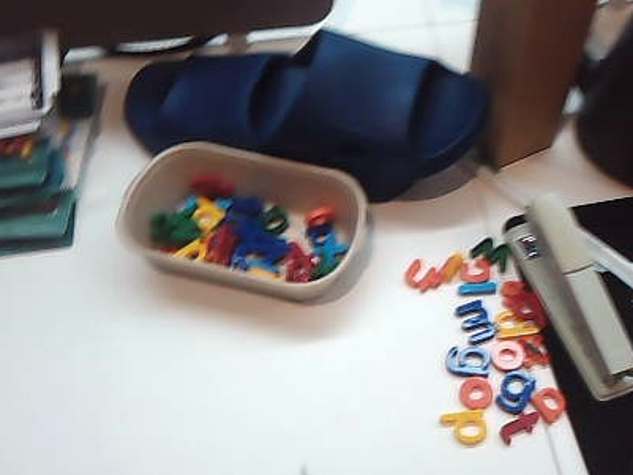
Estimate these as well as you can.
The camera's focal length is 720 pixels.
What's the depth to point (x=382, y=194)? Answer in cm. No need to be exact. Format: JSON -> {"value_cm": 62}
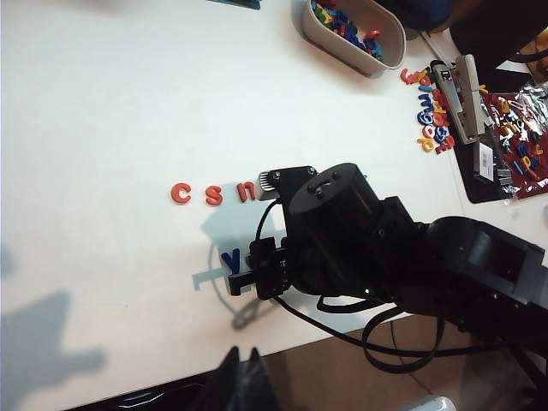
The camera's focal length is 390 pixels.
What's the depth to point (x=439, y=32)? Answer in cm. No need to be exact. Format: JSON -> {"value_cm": 80}
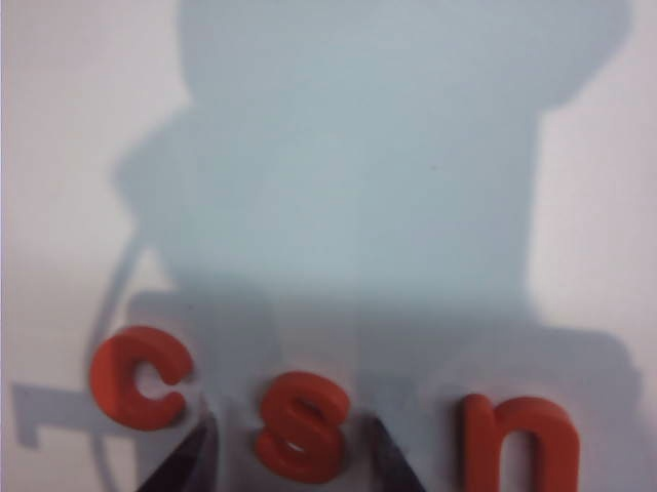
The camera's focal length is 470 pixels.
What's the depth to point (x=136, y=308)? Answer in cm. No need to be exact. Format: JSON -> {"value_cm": 11}
